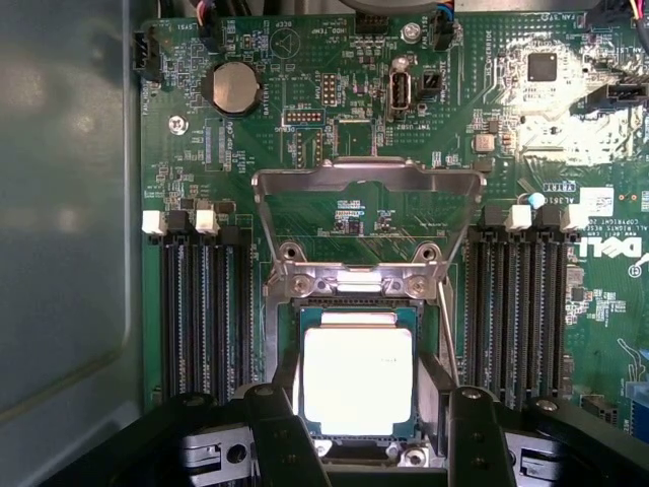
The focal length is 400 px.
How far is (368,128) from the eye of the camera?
0.16 m

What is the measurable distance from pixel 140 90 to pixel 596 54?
0.599 ft

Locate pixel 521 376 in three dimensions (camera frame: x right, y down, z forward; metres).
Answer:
(0.078, 0.051, 0.157)

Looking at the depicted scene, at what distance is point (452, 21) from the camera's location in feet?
0.46

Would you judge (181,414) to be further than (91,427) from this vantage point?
No

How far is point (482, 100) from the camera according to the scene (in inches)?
6.17

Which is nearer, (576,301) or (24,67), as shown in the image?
(24,67)

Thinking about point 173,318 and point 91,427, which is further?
point 173,318

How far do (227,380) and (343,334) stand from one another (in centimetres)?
5.3

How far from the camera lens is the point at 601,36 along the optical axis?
15.3 cm

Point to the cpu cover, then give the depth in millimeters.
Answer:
(367,170), 99 millimeters

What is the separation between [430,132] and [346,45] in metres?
0.05

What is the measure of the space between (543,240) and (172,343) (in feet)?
0.49

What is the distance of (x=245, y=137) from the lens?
6.38 inches

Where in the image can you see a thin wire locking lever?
(447, 335)

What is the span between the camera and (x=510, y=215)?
0.14 meters

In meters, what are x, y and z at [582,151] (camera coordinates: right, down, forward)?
(0.102, -0.038, 0.156)

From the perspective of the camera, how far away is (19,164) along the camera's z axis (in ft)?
0.35

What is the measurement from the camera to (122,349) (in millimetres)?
156
